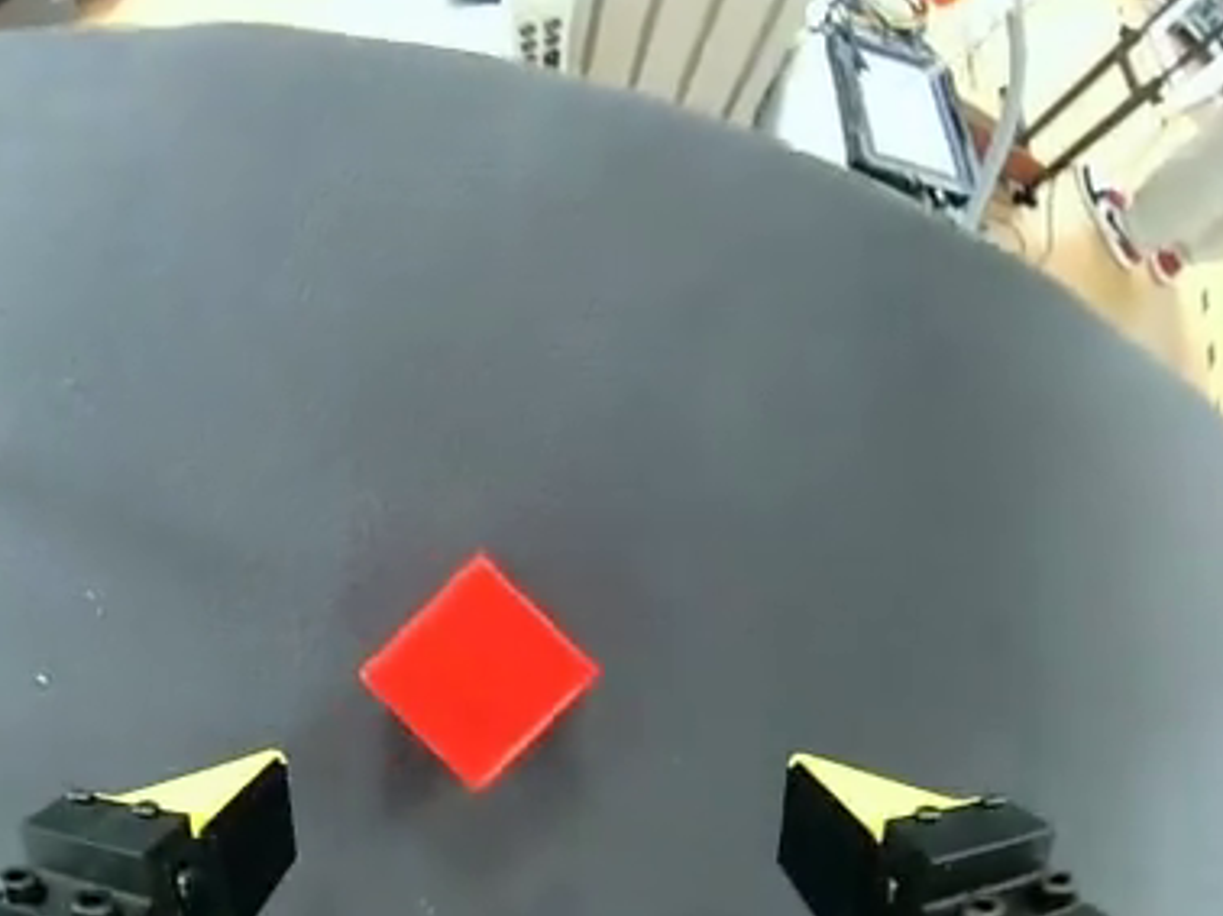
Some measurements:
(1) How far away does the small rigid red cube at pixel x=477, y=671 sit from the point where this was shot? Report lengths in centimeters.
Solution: Its depth is about 11.3 centimeters.
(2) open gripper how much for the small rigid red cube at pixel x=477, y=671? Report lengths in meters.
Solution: 0.029 meters
